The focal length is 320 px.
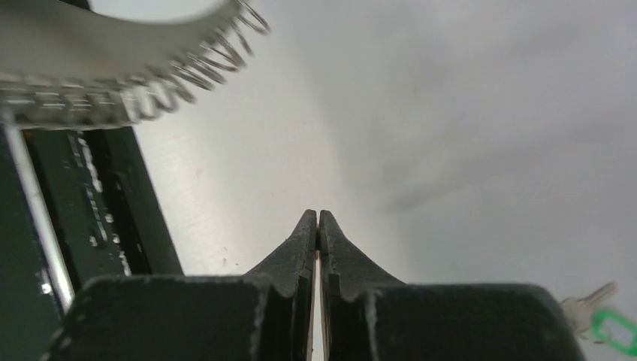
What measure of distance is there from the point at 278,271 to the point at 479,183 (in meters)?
0.23

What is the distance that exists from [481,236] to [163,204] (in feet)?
0.85

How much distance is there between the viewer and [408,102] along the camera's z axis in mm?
266

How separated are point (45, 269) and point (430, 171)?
0.32m

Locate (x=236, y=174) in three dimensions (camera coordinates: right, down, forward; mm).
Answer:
(-69, -5, 264)

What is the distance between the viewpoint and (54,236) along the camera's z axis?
0.26 m

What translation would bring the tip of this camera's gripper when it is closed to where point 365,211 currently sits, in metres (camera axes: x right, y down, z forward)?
(0.037, 0.008, 0.112)

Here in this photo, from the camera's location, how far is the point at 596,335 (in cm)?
25.0

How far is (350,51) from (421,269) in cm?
18.8

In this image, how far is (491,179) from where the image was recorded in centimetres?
26.2

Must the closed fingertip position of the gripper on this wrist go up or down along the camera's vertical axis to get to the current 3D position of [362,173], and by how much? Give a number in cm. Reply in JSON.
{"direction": "up", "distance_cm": 2.3}

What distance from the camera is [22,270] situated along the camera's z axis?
25.7 centimetres

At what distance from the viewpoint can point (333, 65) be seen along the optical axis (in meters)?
0.27

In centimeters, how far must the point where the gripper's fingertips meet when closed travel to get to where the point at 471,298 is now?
11.8

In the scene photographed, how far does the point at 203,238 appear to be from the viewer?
0.26 metres

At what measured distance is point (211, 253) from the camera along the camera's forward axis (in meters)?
0.26

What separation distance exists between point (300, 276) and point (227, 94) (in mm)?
226

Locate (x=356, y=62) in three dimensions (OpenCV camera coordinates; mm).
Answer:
(29, -99, 269)

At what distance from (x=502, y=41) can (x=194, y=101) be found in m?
0.26

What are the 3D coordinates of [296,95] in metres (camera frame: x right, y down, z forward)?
(-0.021, -0.071, 0.268)

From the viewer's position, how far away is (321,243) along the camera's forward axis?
10.6cm

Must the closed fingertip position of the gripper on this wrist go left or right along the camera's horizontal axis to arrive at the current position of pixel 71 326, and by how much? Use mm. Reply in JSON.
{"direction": "left", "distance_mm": 22}
